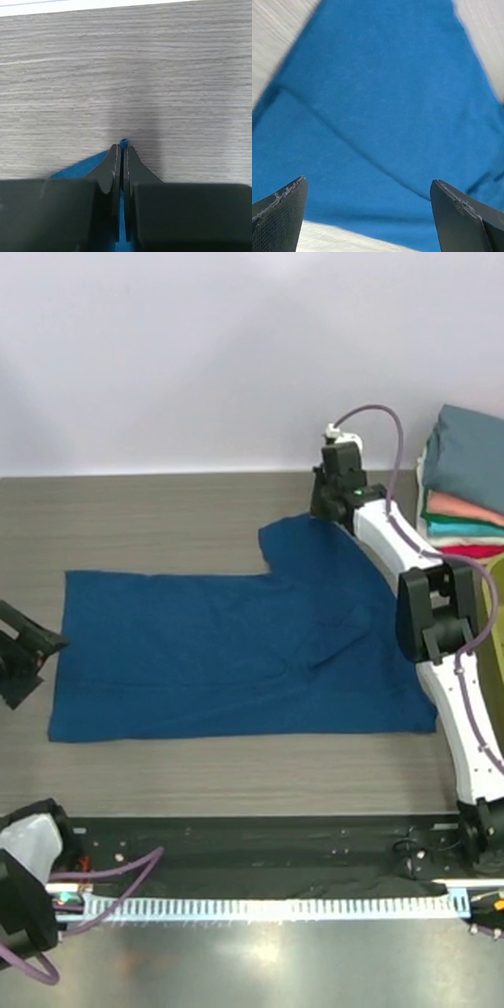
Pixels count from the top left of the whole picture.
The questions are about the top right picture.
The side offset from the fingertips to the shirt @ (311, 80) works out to 0.060 m left.
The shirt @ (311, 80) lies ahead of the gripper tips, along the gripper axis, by 0.131 m.
